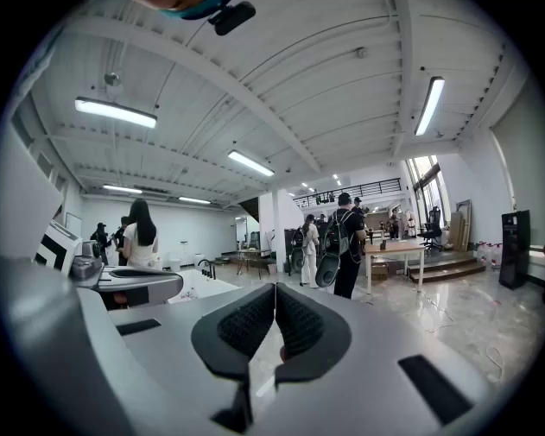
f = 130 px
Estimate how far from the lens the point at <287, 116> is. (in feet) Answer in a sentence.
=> The point at <287, 116> sits 6.1ft from the camera.
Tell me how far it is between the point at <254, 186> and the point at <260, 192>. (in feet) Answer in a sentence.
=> The point at <254, 186> and the point at <260, 192> sit about 2.4ft from each other.
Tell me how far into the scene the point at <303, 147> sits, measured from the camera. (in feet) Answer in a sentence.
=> In camera coordinates, the point at <303, 147> has a depth of 8.5ft.
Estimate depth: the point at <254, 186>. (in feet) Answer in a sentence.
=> The point at <254, 186> appears at a camera distance of 14.4ft.
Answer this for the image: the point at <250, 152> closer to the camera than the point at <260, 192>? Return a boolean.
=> true
